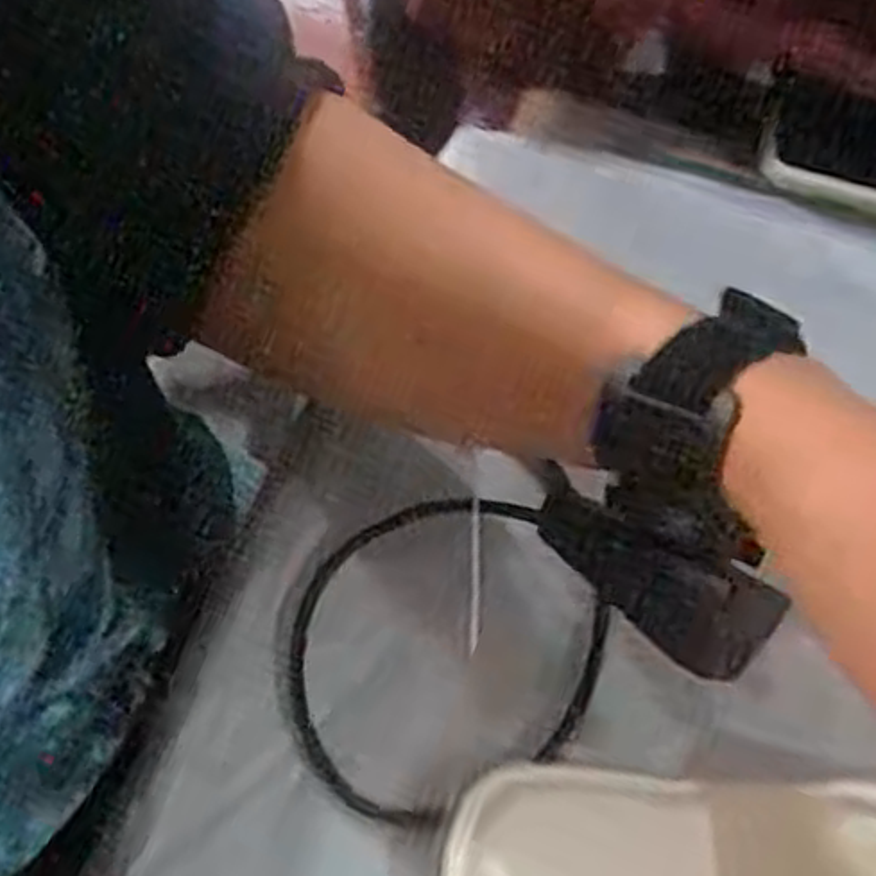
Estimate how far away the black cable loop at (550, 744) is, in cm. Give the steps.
Edges: (438, 499), (438, 826)
Actual size ≈ 10.7 cm
Size in the image = 826 - 499 = 327 px
Focal length ≈ 1150 px
Distance = focal length · actual size / size in the image = 1150 · 10.7 / 327 = 37.6 cm
